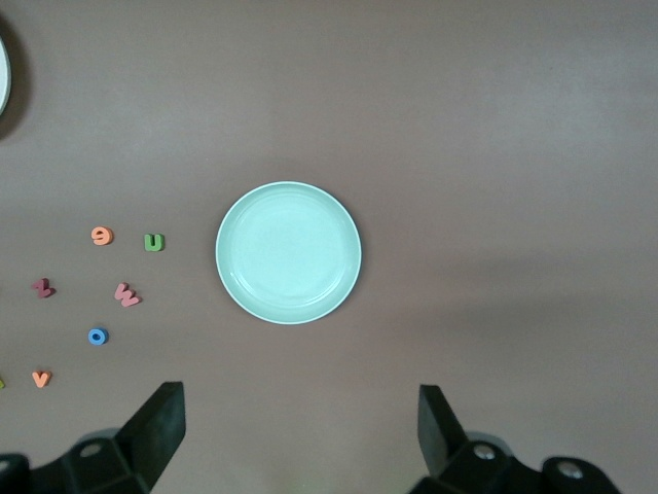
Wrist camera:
**Given 30 centimetres, is the green plate at pixel column 289, row 253 nearer the camera than that?**
No.

**How far is point column 552, row 330 from me, looking through this camera? Round it. Spell it out.**
Fifty-nine centimetres.

**is point column 494, row 438 closer than 100 centimetres to the camera**
Yes.

**Point column 635, row 108 — depth? Round it. Spell it out.**
Fifty-four centimetres.

